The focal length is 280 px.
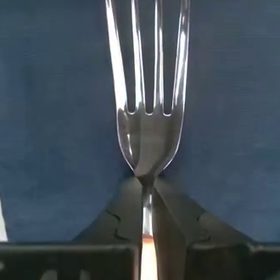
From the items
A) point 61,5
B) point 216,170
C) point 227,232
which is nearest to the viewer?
point 227,232

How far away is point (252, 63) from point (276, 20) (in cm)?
1.5

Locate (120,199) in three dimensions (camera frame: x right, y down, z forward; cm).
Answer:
(-0.6, 1.8, 8.3)

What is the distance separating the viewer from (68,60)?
0.094m

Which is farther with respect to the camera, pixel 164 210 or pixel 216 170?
pixel 216 170

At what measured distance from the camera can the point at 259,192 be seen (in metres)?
0.115

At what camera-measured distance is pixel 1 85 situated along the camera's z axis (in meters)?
0.098

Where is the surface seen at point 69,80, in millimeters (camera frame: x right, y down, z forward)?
(-25, -21, 97)

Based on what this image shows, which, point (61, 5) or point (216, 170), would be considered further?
point (216, 170)

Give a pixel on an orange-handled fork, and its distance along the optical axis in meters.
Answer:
(143, 112), 0.101 meters

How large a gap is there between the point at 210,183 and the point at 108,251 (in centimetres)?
8.4

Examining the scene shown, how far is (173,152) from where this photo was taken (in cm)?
10.5

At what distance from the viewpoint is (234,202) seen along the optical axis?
4.58 inches

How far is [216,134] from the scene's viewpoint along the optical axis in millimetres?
105

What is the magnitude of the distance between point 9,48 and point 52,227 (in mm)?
79

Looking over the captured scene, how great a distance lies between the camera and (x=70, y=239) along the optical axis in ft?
0.410

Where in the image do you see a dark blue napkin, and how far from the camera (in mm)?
(271, 111), 102 mm

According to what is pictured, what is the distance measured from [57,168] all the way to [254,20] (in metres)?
0.089

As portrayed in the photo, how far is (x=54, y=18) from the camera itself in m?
0.089
